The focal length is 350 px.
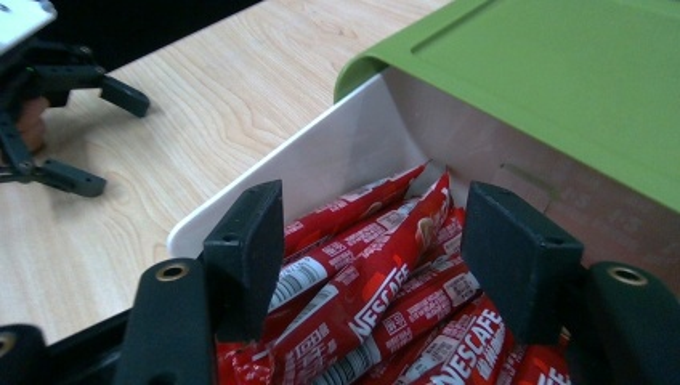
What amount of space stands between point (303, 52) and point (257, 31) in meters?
0.081

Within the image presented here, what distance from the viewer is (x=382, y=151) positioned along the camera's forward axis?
0.593 feet

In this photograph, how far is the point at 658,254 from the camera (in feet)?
0.411

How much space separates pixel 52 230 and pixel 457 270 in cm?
28.9

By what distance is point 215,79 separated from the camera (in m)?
0.362

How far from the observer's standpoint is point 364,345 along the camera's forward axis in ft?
0.386

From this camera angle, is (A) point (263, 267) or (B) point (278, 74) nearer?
(A) point (263, 267)

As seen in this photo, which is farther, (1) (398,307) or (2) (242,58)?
(2) (242,58)

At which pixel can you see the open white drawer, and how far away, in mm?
(321, 159), 151 mm

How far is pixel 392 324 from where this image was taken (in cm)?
12.7

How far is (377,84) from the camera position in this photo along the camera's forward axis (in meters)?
0.150

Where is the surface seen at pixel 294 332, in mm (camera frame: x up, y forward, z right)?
(-41, 102, -13)

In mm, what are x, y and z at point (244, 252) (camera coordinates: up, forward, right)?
(-12, 68, -18)

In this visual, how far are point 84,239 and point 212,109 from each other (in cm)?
15.3

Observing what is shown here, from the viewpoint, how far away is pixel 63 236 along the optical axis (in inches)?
10.09

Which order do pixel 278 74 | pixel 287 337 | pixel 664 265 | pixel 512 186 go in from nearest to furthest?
pixel 287 337, pixel 664 265, pixel 512 186, pixel 278 74

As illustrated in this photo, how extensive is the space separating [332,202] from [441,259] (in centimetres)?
6.0

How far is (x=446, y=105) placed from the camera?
157 millimetres
